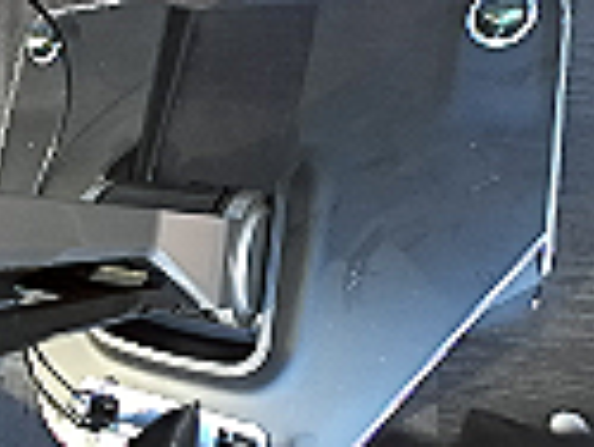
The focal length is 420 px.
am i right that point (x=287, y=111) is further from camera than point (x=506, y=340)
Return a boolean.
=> False
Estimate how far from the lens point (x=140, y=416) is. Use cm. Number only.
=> 43.1
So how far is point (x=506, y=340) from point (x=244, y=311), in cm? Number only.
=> 44.8
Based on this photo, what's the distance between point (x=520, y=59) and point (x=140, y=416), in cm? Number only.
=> 51.3
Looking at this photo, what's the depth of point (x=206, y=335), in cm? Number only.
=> 44.8
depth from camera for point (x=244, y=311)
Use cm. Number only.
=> 35.6
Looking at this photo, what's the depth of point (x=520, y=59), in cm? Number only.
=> 39.1
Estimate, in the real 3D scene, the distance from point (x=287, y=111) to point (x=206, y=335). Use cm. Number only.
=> 26.5
